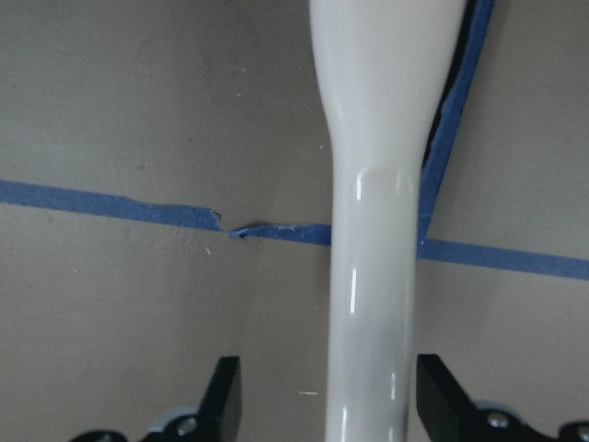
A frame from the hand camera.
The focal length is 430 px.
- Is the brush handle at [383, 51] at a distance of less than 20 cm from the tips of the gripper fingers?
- yes
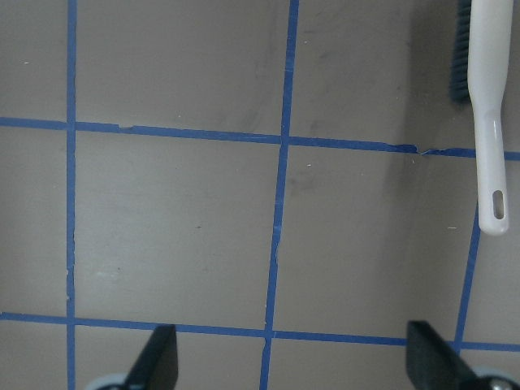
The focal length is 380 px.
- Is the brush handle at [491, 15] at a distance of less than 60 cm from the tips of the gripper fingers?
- yes
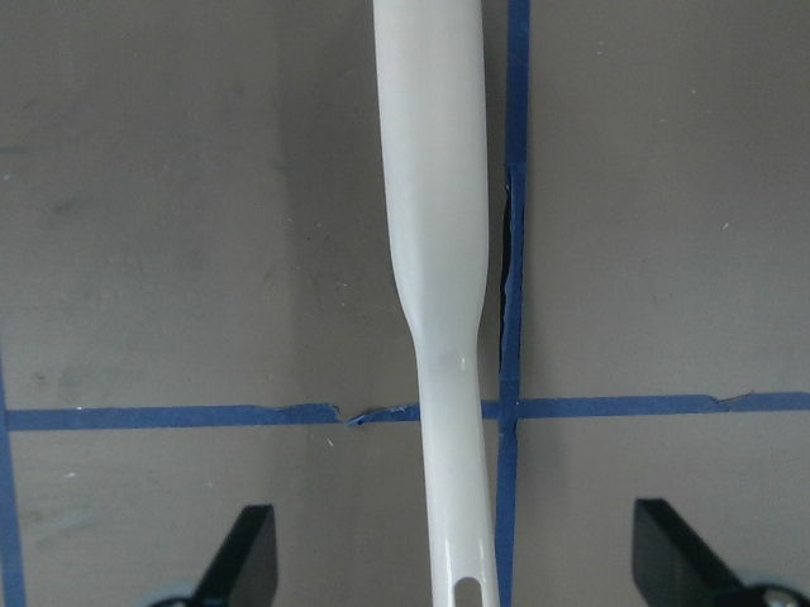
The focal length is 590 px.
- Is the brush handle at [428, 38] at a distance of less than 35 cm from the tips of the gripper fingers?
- yes
